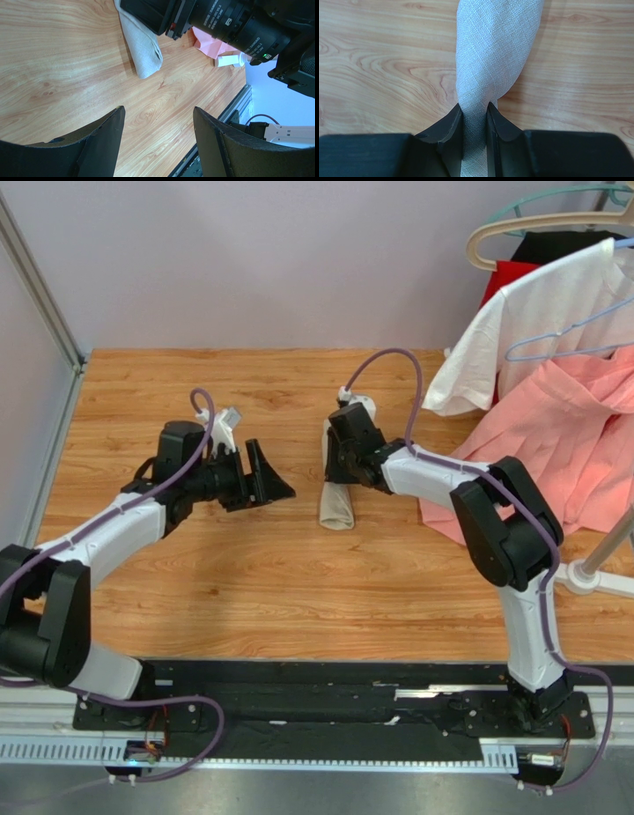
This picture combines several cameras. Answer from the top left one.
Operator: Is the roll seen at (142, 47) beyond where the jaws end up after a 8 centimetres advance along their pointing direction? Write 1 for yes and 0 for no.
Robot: 1
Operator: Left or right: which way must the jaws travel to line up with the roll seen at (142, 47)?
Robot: To center on the roll seen at (142, 47), the arm must translate left.
